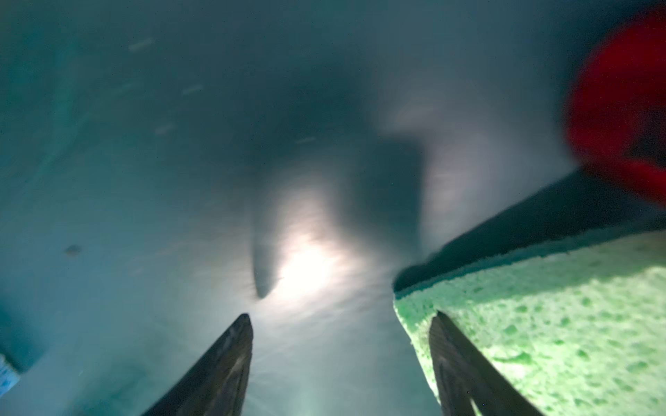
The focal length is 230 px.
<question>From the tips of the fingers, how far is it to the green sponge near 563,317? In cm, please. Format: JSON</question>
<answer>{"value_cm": 7.7}</answer>
